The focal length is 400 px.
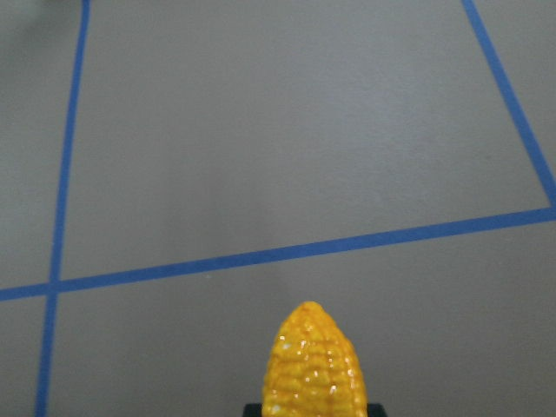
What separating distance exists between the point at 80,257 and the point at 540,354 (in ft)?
1.12

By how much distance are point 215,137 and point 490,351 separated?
0.870ft

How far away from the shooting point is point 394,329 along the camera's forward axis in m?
0.27

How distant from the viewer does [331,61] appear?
1.207 ft

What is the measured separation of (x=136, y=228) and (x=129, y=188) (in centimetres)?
4.0

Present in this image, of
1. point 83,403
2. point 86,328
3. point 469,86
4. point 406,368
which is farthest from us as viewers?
point 469,86

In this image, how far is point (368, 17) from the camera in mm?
381

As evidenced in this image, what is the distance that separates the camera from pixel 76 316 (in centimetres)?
31.3

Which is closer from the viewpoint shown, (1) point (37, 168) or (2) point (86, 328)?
(2) point (86, 328)

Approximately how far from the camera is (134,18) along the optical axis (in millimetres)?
437

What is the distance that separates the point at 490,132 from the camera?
1.027 ft

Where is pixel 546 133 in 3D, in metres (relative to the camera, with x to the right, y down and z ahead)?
(0.205, -0.056, 0.305)

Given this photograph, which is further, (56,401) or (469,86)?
(469,86)

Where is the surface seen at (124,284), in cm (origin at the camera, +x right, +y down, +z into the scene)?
(-12.2, 6.1, 31.7)

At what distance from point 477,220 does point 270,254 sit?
153mm

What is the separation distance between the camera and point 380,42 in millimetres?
366

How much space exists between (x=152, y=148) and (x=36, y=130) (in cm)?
13.2

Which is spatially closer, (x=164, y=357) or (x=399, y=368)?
(x=399, y=368)

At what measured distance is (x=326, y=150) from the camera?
0.33 metres

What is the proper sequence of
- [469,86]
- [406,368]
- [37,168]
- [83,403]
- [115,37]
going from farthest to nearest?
[115,37]
[37,168]
[469,86]
[83,403]
[406,368]

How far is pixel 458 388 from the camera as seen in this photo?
0.820ft

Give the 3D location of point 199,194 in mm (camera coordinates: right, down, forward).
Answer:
(-66, -11, 337)

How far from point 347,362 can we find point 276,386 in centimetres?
2.7
